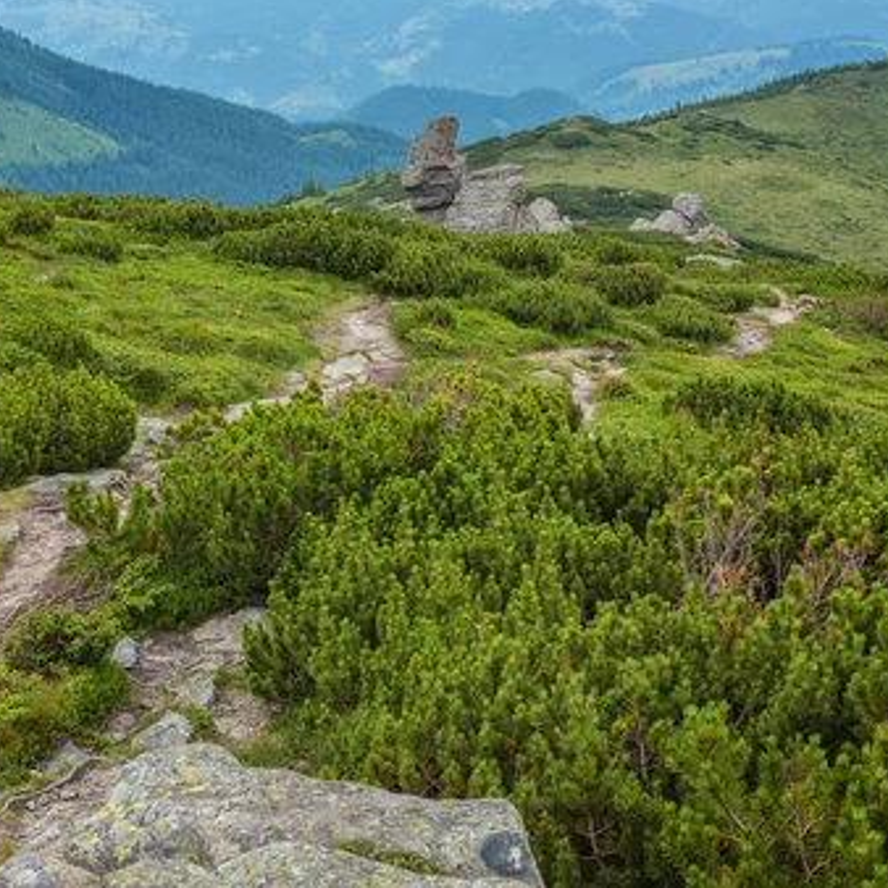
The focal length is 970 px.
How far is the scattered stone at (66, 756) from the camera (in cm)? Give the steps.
Edges: (43, 773), (81, 746)
Physical span ≈ 26.3 cm
Apparent span = sqrt((81 - 43)^2 + (773 - 746)^2) = 47 px
Distance from the camera = focal length * physical span / apparent span = 970 * 26.3 / 47 = 542.8 cm
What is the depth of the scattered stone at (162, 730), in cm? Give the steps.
Edges: (131, 741), (193, 728)
Physical span ≈ 38.4 cm
Apparent span = sqrt((193 - 131)^2 + (741 - 728)^2) = 63 px
Distance from the camera = focal length * physical span / apparent span = 970 * 38.4 / 63 = 591.2 cm
